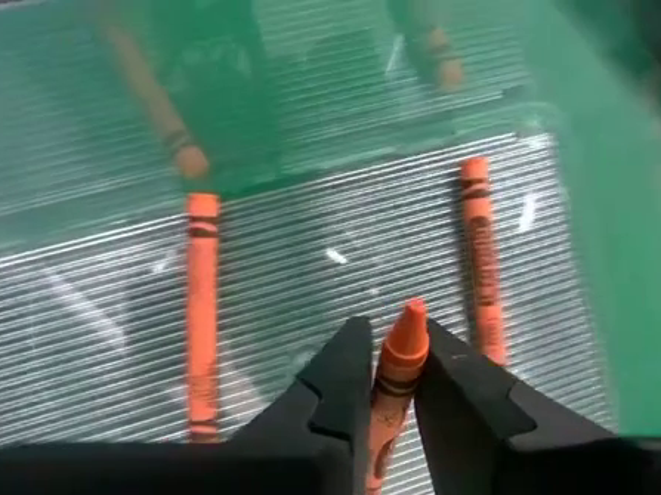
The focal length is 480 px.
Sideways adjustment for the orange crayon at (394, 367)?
3 mm left.
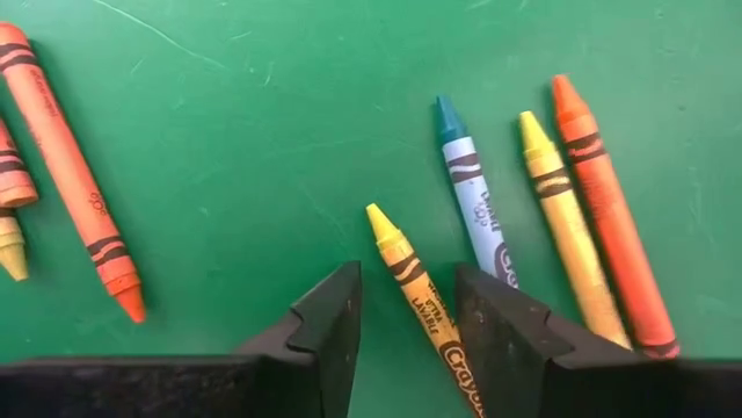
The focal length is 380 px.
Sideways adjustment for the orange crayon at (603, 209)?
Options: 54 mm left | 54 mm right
54 mm right
